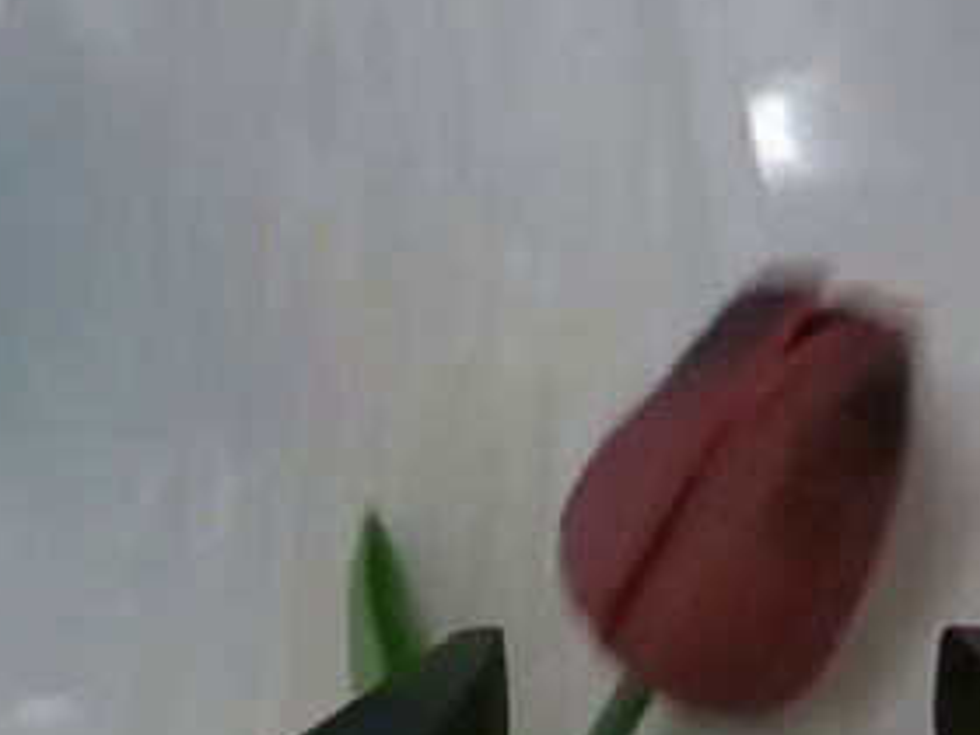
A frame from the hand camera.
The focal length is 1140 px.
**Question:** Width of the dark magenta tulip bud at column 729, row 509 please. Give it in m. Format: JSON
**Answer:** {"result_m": 0.031}

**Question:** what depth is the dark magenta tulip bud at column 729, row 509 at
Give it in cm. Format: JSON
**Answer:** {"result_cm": 11.2}

